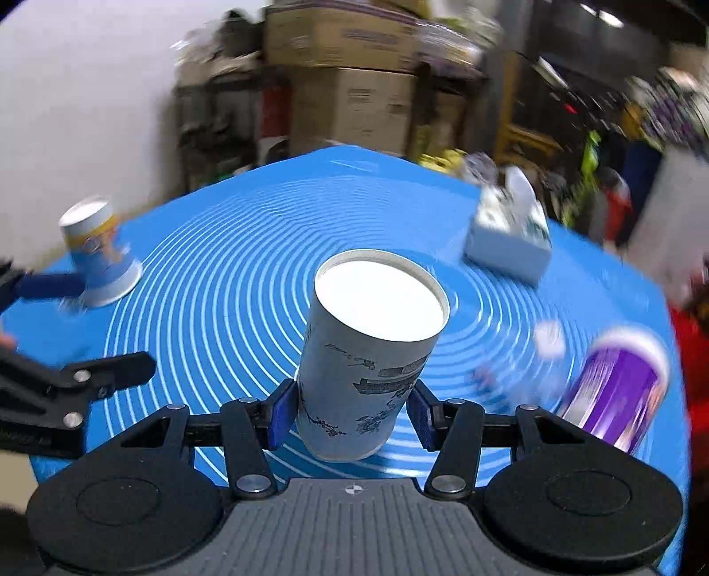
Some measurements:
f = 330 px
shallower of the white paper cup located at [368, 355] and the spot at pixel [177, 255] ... the white paper cup located at [368, 355]
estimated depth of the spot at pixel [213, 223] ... 318mm
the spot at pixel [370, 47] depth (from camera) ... 760mm
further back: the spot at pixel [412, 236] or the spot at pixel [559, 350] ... the spot at pixel [412, 236]
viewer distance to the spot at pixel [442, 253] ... 305mm
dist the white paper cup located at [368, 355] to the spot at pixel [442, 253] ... 235mm
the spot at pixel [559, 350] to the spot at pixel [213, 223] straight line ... 342mm
